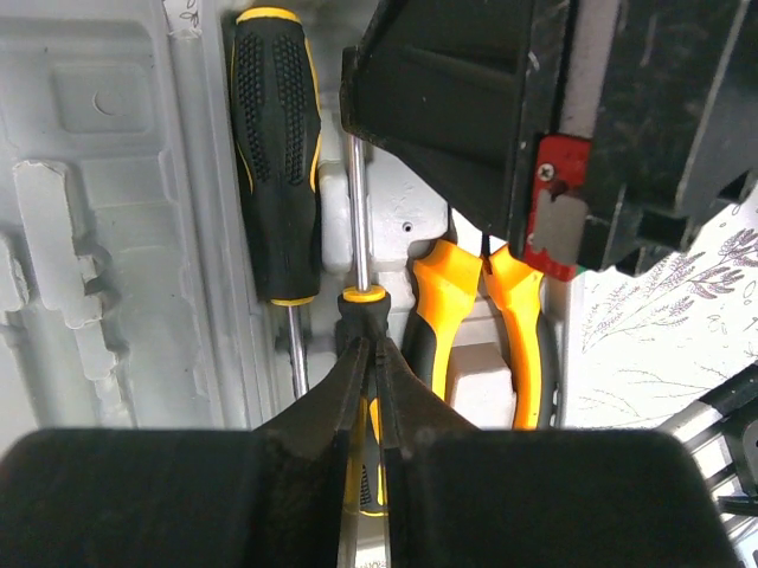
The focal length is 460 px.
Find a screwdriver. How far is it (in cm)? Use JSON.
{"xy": [275, 91], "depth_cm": 12.6}
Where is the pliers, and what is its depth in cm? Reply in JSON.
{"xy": [448, 272], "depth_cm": 15.0}
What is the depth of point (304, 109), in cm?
13.0
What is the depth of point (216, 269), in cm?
14.3
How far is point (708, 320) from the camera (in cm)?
21.0
